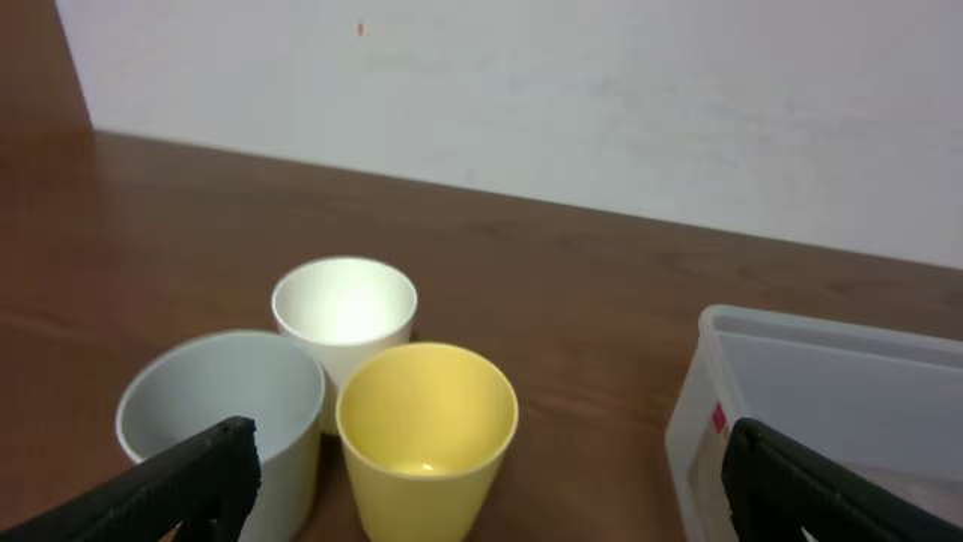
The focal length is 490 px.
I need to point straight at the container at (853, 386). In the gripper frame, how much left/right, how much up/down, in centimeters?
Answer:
22.8 centimeters right; 12.3 centimeters down.
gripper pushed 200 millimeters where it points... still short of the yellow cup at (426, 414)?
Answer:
No.
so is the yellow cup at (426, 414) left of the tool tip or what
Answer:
Yes.
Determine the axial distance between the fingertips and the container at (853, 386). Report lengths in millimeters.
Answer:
167 millimeters.
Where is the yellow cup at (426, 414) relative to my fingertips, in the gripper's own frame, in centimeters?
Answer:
3.0 centimeters left; 10.7 centimeters down; 12.5 centimeters forward.
